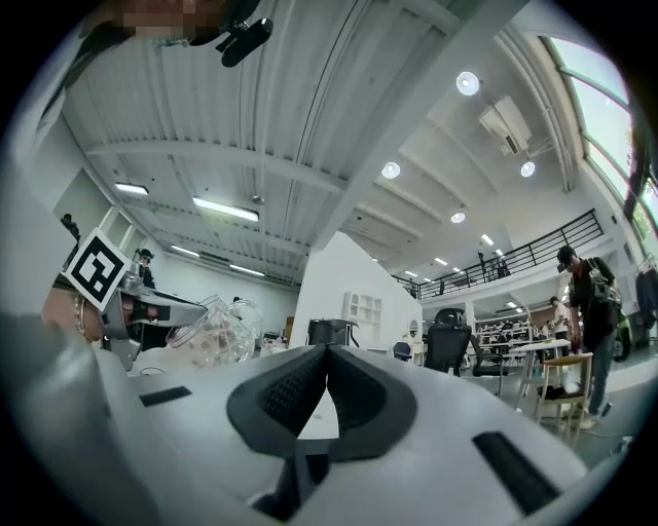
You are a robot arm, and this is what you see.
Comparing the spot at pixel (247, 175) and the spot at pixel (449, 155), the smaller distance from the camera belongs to the spot at pixel (247, 175).
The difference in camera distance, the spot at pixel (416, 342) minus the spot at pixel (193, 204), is 1.6 m.
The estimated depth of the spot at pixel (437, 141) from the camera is 3.3 m.
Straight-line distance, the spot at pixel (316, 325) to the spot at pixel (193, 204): 3.4 m.
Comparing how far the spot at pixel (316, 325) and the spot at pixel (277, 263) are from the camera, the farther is the spot at pixel (277, 263).
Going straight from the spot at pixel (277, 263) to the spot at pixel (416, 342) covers 5.0 m.
